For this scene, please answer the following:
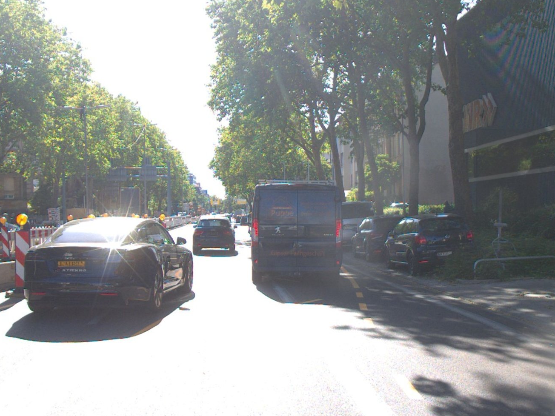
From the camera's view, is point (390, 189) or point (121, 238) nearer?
point (121, 238)

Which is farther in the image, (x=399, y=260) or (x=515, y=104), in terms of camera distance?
(x=515, y=104)

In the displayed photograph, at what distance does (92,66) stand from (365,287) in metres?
47.9

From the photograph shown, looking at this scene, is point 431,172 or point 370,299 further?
point 431,172

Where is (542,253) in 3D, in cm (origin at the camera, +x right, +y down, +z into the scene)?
(586, 97, 1521)

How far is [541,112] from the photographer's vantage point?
105ft

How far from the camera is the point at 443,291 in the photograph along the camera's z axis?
1397 centimetres

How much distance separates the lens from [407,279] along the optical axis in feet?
54.8

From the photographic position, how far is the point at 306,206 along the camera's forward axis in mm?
14691

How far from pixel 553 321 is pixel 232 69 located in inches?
1605

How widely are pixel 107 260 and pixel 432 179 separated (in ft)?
180

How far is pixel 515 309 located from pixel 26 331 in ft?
24.1

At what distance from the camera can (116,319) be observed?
394 inches

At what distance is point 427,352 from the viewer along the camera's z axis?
772 centimetres

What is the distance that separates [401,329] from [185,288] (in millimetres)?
5081

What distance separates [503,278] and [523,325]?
5483 mm

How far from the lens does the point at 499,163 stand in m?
17.7

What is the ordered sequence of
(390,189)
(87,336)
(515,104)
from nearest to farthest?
1. (87,336)
2. (515,104)
3. (390,189)

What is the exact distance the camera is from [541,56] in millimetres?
31742

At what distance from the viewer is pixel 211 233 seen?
2681 centimetres

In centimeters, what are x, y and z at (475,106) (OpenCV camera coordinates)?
(1129, -552, 3936)

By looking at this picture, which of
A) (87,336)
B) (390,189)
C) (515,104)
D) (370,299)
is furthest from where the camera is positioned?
(390,189)

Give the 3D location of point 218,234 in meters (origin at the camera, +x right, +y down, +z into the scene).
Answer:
(-2.32, 0.98, 26.77)
